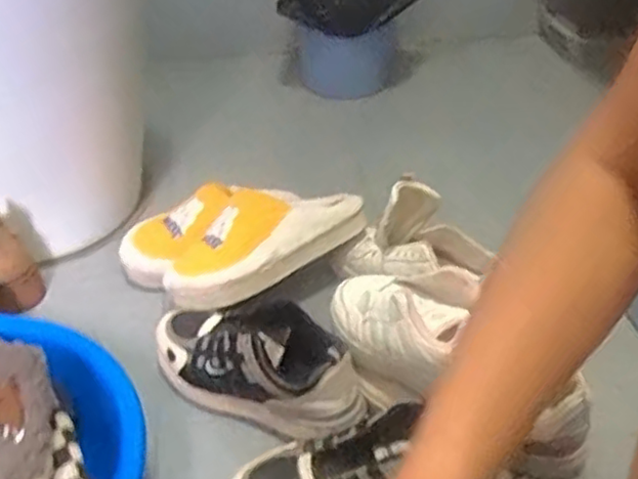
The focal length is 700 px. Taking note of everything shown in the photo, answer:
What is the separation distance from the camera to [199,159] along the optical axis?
1273mm

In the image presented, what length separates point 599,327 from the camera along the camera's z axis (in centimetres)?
37.9

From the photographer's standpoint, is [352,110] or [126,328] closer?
[126,328]

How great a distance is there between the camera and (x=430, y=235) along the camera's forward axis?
2.629 ft

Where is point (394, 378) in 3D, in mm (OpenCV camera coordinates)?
(69, 127, 643)

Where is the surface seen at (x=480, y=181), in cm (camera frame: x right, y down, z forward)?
(41.7, -15.0, 184.4)

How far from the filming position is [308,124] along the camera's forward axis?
1490 millimetres

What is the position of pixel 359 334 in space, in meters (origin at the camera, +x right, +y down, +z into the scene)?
(0.039, 0.091, 0.673)

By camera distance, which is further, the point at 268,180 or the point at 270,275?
the point at 268,180

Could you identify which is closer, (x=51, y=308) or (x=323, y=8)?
(x=51, y=308)

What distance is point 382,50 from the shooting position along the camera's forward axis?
120.1 cm

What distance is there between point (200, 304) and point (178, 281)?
33mm

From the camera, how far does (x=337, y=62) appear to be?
3.793 feet

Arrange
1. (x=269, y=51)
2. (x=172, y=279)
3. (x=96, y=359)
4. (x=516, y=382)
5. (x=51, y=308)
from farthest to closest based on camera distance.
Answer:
(x=269, y=51) > (x=51, y=308) > (x=172, y=279) > (x=96, y=359) > (x=516, y=382)

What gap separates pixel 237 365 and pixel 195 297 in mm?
110

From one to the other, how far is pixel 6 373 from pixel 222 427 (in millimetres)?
240

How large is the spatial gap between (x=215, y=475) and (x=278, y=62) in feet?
2.932

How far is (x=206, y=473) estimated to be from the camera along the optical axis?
0.646 m

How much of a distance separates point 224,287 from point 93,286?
210mm

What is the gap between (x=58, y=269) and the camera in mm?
876

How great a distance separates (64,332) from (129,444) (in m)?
0.140

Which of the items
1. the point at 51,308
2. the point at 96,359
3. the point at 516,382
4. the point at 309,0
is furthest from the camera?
the point at 309,0

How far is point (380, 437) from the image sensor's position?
621 mm
